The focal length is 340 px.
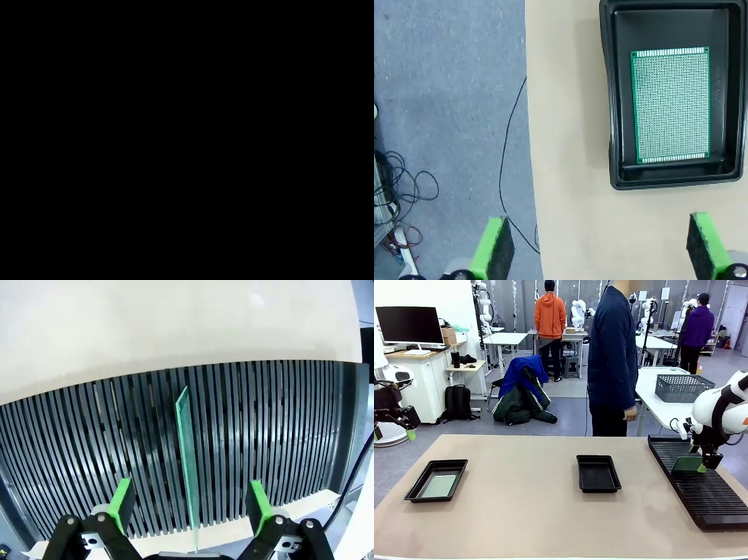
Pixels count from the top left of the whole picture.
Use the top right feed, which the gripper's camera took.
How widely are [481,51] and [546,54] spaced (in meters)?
0.975

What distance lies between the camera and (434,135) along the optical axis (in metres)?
1.367

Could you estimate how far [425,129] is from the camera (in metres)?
1.364

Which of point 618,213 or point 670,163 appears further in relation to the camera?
point 618,213

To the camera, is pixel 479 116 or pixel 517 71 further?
pixel 479 116

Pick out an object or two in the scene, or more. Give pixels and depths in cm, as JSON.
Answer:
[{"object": "trayed BCB", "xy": [671, 105], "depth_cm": 32.1}]

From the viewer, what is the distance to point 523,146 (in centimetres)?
133.1

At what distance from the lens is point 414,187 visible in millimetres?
1480

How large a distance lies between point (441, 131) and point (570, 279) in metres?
1.095

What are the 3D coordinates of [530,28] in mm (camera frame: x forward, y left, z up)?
(315, 31, 109)

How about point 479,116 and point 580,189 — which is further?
point 479,116

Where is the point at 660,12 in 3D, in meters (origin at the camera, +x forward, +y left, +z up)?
(0.287, -0.092, 0.120)

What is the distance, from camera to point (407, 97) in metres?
1.322

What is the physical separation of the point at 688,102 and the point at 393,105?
135.1 cm

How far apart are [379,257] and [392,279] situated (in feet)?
0.546

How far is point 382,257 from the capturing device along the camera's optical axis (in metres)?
1.713

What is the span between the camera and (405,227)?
1.580 metres

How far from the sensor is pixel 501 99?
127.4 centimetres
